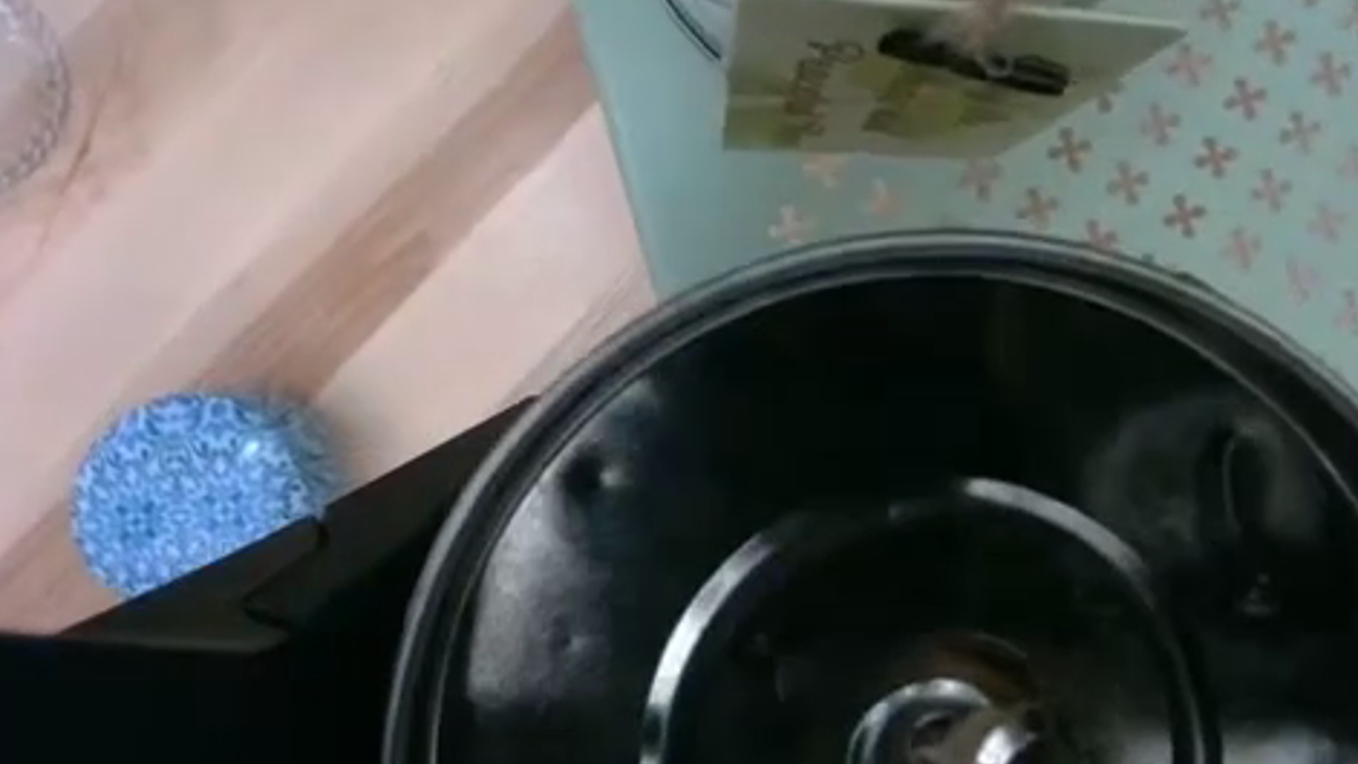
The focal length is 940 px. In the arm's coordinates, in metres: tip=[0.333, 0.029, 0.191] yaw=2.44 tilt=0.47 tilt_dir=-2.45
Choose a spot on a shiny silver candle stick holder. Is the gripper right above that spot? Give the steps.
Shiny silver candle stick holder: at (955, 595)
Spot straight below the gripper: (888, 448)
Error right in the image ~ 0.001 m
Error up in the image ~ -0.011 m
Image right, in the arm's axes = (cos(yaw), sin(yaw)) = (cos(2.44), sin(2.44)) = (-0.764, 0.645)
Image up, in the arm's axes = (-sin(yaw), cos(yaw)) = (-0.645, -0.764)
Move = error right * image right + error up * image up = 0.001 * (-0.764, 0.645) + (-0.011) * (-0.645, -0.764) = (0.006, 0.009) m
Target = tip + move = (0.333, 0.029) + (0.006, 0.009) = (0.339, 0.038) m
Length of the move = sqrt(0.006**2 + 0.009**2) = 0.011 m
Lined up (within 0.02 m)? 0.011 < 0.02, so yes
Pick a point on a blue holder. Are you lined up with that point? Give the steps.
Blue holder: at (200, 488)
Spot straight below the gripper: (888, 448)
Error right in the image ~ -0.162 m
Error up in the image ~ -0.019 m
Image right, in the arm's axes = (cos(yaw), sin(yaw)) = (cos(2.44), sin(2.44)) = (-0.764, 0.645)
Image up, in the arm's axes = (-sin(yaw), cos(yaw)) = (-0.645, -0.764)
Move = error right * image right + error up * image up = -0.162 * (-0.764, 0.645) + (-0.019) * (-0.645, -0.764) = (0.136, -0.090) m
Target = tip + move = (0.333, 0.029) + (0.136, -0.090) = (0.469, -0.061) m
Length of the move = sqrt(0.136**2 + (-0.090)**2) = 0.163 m
Lined up (within 0.02 m)? 0.163 >= 0.02, so no
